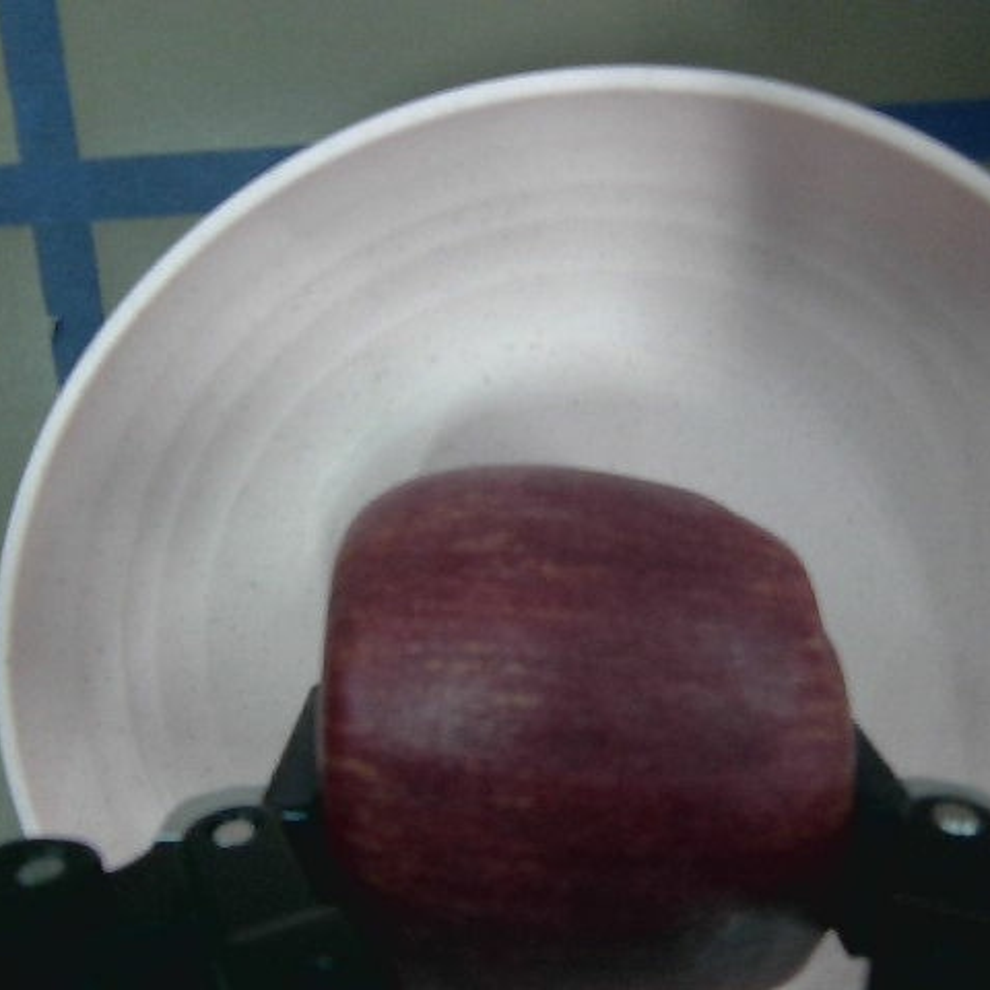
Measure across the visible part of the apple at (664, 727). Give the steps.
Real size ≈ 6.3 cm
Edges: (320, 723), (852, 730)
Size in the image = √((852 − 320)² + (730 − 723)²) = 532 px
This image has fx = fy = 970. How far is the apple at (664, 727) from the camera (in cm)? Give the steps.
Depth = focal length × real size / size in the image = 970 × 6.3 / 532 = 11.5 cm
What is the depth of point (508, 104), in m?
0.13
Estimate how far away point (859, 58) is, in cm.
15.6
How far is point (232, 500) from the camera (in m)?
0.17
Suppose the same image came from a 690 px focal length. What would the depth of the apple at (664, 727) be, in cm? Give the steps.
Depth = focal length × real size / size in the image = 690 × 6.3 / 532 = 8.2 cm
